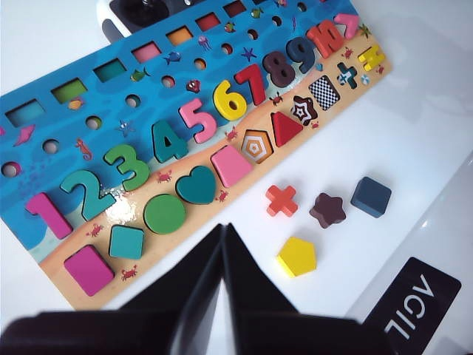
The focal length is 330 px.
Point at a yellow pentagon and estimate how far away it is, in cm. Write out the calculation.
Location: (296, 257)
Edge pixels: (290, 237), (303, 273)
Span in pixels = √((303 − 290)² + (273 − 237)²) = 38 px
Physical span ≈ 3.3 cm
Distance = focal length × physical span ÷ span in pixels = 330 × 3.3 ÷ 38 = 28.7 cm
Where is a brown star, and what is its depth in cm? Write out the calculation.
Location: (327, 210)
Edge pixels: (317, 197), (339, 221)
Span in pixels = √((339 − 317)² + (221 − 197)²) = 33 px
Physical span ≈ 3.1 cm
Distance = focal length × physical span ÷ span in pixels = 330 × 3.1 ÷ 33 = 31.0 cm
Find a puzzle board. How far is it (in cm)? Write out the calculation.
Location: (214, 92)
Edge pixels: (120, 41), (241, 192)
Span in pixels = √((241 − 120)² + (192 − 41)²) = 193 px
Physical span ≈ 17.8 cm
Distance = focal length × physical span ÷ span in pixels = 330 × 17.8 ÷ 193 = 30.4 cm
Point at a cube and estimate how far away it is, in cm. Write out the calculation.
Location: (372, 195)
Edge pixels: (356, 189), (387, 205)
Span in pixels = √((387 − 356)² + (205 − 189)²) = 35 px
Physical span ≈ 3.4 cm
Distance = focal length × physical span ÷ span in pixels = 330 × 3.4 ÷ 35 = 32.1 cm
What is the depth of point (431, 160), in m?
0.391
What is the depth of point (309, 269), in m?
0.296
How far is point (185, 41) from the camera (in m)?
0.329
